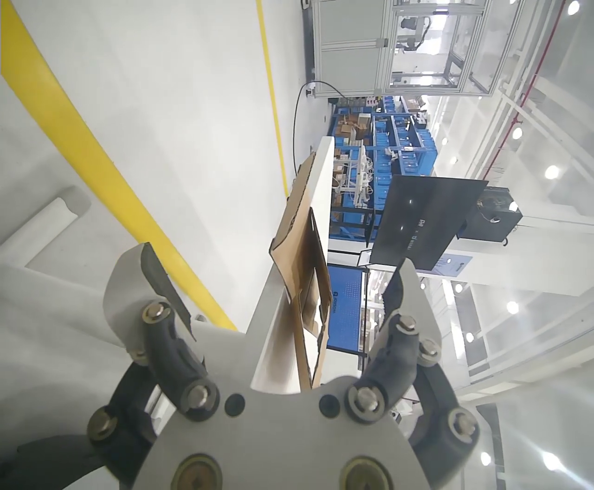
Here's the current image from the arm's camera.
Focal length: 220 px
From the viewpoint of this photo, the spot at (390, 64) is 2.3 metres away.
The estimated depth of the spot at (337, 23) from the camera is 2.1 metres.
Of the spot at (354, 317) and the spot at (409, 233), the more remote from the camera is the spot at (354, 317).
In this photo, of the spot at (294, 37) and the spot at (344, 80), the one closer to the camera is the spot at (294, 37).
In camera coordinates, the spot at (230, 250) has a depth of 1.3 metres.
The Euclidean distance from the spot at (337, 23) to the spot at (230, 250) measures 2.6 metres.
